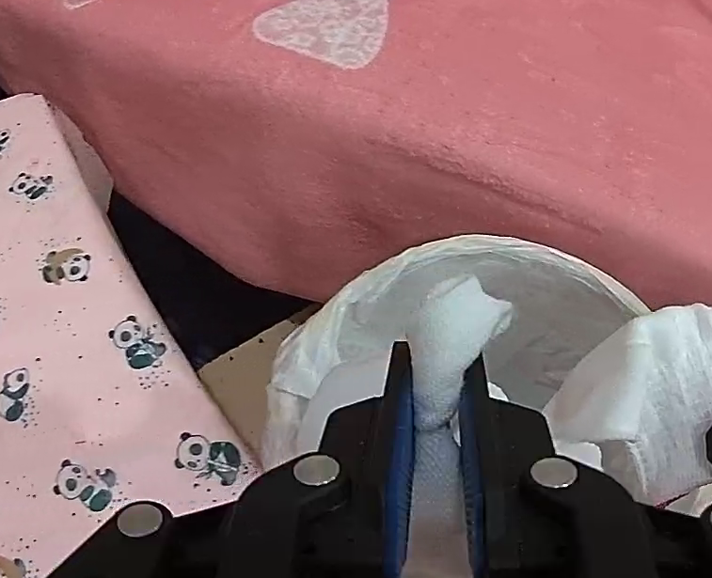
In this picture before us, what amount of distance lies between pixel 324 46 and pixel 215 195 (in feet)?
0.55

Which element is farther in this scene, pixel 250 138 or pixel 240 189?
pixel 240 189

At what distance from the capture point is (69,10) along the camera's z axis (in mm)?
446

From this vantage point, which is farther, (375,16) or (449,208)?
(375,16)

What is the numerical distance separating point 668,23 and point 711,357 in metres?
0.49

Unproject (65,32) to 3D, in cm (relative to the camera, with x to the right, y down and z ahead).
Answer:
(-28.0, -22.4, 45.3)

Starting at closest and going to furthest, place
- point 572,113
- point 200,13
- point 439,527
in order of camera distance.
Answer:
point 439,527 < point 572,113 < point 200,13

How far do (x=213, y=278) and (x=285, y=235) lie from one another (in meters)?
0.18

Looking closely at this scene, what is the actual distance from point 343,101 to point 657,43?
31.5cm

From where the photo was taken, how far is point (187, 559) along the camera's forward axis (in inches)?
2.92

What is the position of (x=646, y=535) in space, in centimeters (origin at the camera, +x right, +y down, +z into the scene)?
(3.6, 3.3, 6.4)

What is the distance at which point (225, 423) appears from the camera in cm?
30.1

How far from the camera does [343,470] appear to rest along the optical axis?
0.08 m

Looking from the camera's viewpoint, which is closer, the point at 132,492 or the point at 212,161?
the point at 132,492

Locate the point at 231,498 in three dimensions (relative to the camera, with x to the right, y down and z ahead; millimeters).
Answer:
(-64, 105, 273)

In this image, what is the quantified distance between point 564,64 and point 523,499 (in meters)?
0.44

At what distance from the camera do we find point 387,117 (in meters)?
0.38

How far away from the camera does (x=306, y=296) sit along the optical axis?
0.53 meters

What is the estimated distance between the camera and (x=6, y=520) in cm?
25.2

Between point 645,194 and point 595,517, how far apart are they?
0.35 meters

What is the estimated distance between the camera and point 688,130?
39.5 cm

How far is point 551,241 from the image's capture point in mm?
380

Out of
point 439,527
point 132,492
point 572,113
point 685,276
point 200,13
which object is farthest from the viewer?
point 200,13
